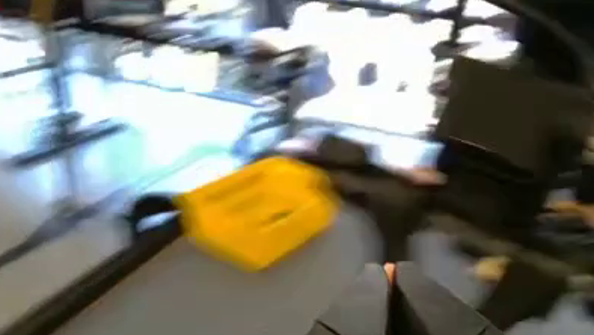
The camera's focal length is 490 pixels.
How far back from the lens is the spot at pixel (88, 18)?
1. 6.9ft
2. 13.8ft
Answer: 1.
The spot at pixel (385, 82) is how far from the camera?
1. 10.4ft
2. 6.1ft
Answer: 1.
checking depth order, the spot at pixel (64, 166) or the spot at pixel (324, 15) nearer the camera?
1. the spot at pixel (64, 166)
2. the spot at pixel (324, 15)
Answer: 1.
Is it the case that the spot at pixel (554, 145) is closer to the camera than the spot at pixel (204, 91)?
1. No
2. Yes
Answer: 2.
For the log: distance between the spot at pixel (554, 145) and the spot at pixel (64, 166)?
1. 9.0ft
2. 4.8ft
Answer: 1.
